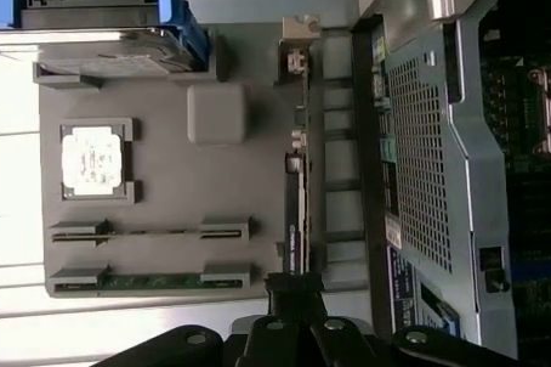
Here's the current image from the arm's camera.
For this image, determine the depth of the silver CPU chip @ x=94, y=159. In mm, please. Leave out the unit.
=> 349
I'd like to know the width of the grey block @ x=216, y=111. In mm, please. Leave out the unit.
=> 29
Is the upright expansion card @ x=304, y=164 or is the grey block @ x=216, y=111 the farther one from the camera?
=> upright expansion card
